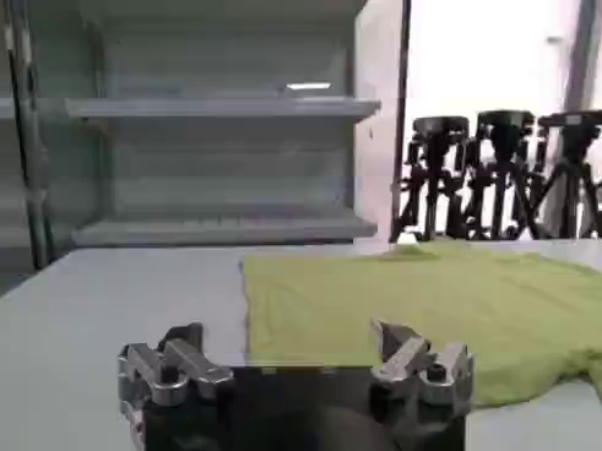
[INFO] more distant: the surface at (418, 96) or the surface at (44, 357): the surface at (418, 96)
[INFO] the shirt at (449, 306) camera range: 0.50 meters
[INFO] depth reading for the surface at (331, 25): 1.50 meters
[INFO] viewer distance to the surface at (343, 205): 1.56 meters
